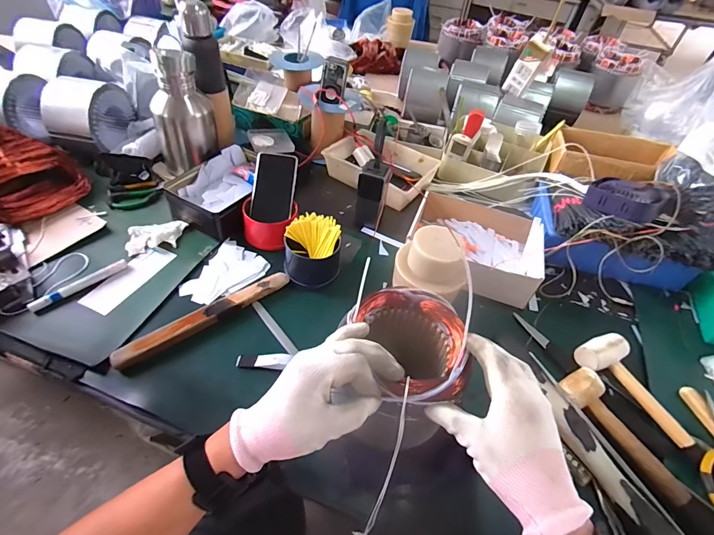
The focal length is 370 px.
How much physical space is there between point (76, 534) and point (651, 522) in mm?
598

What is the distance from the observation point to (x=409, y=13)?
5.102 ft

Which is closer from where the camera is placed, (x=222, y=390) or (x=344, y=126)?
(x=222, y=390)

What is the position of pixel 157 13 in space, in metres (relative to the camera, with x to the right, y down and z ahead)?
(-0.714, -0.909, 1.312)

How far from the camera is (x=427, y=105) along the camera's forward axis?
109.4cm

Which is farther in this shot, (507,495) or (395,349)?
(395,349)

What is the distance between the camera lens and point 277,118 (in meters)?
0.94

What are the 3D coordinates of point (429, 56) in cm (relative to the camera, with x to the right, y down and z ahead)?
(23.6, -68.5, 119.1)

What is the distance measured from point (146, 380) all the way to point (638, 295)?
90.2 centimetres

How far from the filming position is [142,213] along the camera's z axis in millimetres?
752

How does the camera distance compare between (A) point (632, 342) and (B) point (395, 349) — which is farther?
(A) point (632, 342)

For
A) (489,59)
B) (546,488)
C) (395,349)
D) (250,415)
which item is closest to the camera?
(546,488)

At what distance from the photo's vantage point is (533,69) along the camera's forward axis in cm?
91.2

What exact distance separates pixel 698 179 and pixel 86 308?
3.518 feet

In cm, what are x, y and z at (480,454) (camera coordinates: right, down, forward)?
(10.7, 16.1, 31.7)

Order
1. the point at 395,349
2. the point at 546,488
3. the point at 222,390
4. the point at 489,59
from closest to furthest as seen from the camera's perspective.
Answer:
the point at 546,488 → the point at 395,349 → the point at 222,390 → the point at 489,59

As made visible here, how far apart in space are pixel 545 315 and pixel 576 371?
13.0 centimetres

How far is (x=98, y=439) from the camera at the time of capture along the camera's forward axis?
117.9cm

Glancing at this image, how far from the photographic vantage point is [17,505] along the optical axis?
1.05m

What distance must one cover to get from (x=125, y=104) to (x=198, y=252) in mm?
450

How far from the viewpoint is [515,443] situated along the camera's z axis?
0.30 metres

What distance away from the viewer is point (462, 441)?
1.080 feet

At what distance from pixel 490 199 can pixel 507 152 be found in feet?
0.39
